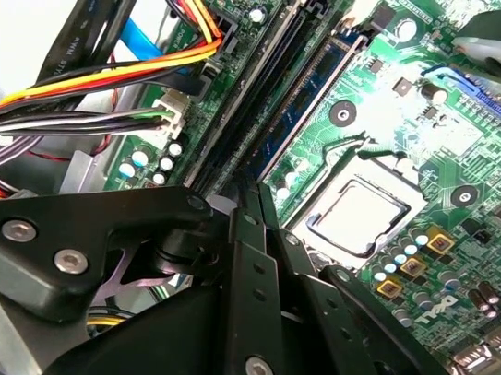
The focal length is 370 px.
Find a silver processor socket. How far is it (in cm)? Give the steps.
Position in the image: (368, 197)
Endpoints: (319, 252), (405, 157)
Size in pixels = sqrt((405 - 319)**2 + (252 - 157)**2) = 128 px
Actual size ~ 6.3 cm
Depth = focal length * actual size / size in pixels = 370 * 6.3 / 128 = 18.2 cm
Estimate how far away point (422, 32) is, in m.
0.143
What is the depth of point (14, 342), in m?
0.067
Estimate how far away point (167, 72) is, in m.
0.121
